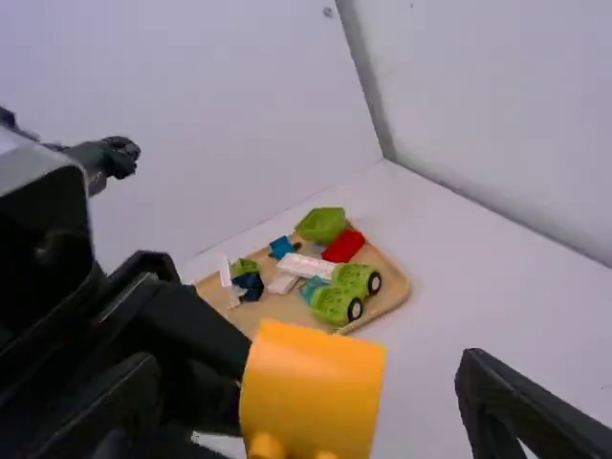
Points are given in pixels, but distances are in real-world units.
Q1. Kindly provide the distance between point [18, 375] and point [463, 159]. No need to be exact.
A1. About 60 cm

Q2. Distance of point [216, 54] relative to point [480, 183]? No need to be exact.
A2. About 49 cm

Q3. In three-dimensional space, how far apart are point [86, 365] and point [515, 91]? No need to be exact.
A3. About 48 cm

